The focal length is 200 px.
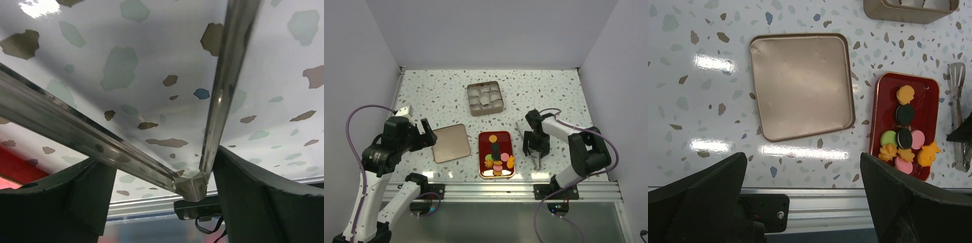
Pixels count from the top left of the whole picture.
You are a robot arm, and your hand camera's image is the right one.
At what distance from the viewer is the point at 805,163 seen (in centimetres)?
38.4

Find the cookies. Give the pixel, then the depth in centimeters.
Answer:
(905, 138), 42.5 centimeters

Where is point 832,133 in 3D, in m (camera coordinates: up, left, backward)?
(-0.019, -0.039, -0.395)

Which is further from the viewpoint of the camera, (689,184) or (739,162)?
(739,162)

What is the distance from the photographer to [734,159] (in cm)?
12.4

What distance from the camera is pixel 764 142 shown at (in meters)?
0.357

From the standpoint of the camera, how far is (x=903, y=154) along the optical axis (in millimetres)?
420

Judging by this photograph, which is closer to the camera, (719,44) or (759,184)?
(719,44)

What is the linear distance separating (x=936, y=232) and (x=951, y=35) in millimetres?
558

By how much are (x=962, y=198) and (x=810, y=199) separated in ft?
1.174

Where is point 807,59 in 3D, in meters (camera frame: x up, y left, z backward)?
(0.119, 0.011, -0.366)

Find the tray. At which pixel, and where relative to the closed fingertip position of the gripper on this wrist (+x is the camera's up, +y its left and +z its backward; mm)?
(929, 101), offset (75, -279, -307)

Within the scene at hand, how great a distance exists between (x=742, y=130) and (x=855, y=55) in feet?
0.858

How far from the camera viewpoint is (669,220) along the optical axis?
67 mm

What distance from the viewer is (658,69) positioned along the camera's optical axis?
299mm

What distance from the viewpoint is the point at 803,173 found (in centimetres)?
38.4

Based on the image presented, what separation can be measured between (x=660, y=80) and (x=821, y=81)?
0.263 metres

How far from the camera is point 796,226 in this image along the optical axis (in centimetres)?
38.6

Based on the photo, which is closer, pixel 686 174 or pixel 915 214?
pixel 915 214
